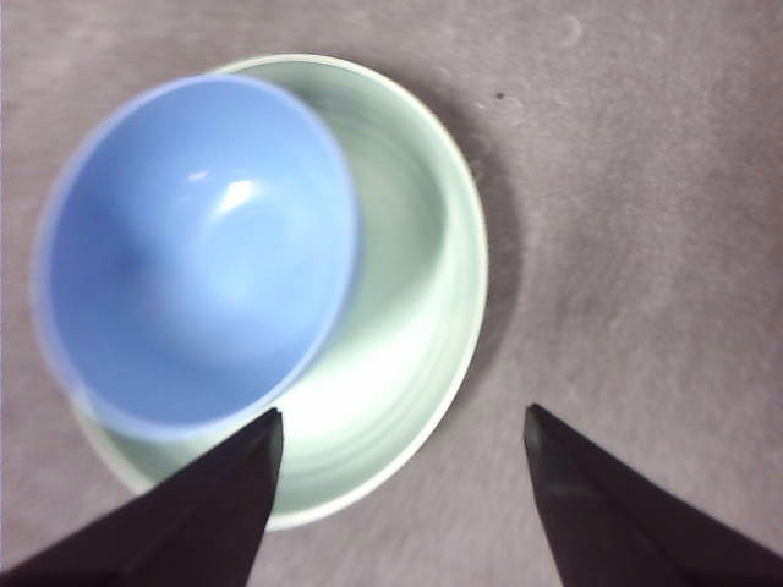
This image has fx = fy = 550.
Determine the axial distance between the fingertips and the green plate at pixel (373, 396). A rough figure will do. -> 0.10m
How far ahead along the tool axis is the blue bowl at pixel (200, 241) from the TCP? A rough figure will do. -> 0.16m
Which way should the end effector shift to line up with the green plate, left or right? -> left
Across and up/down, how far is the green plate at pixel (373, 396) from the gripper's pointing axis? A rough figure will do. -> 0.01m left, 0.05m down
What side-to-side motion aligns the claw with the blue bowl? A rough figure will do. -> 0.10m left
